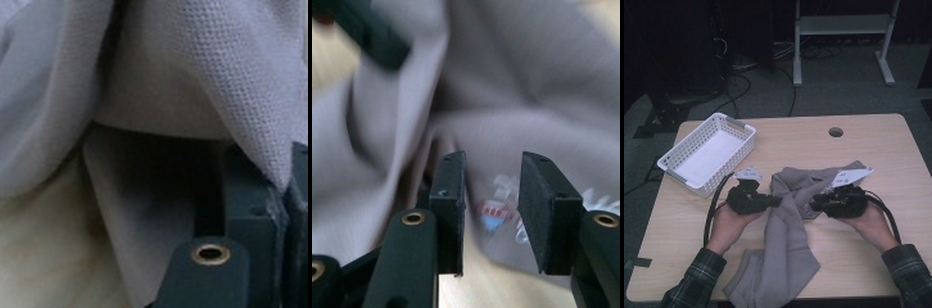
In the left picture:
What's the range from the camera to the grey knit garment near (199, 27) in cm? Roughly is fine. Spell it out.
eight centimetres
Is it the case that the surface at (254, 287) is closer to the camera than the surface at (166, 151)? Return a boolean.
true
Which object has the greater depth, the surface at (300, 166) or the surface at (25, 230)?
the surface at (25, 230)
How far is the surface at (199, 88) from me, looking through this camera in cm? Roughly is fine. Spell it out.
nine centimetres
How far does the surface at (263, 149) lie from the point of view of this shot in cm? Roughly is fine. Spell it out.
nine centimetres
Camera-to-surface at (256, 16) range in cm? Roughly is fine. Spell it out.
nine centimetres
Please estimate how far the surface at (300, 166) lies from the grey knit garment near (199, 27). (Unit: cm) Roughly is fine. Spell it out.
four centimetres
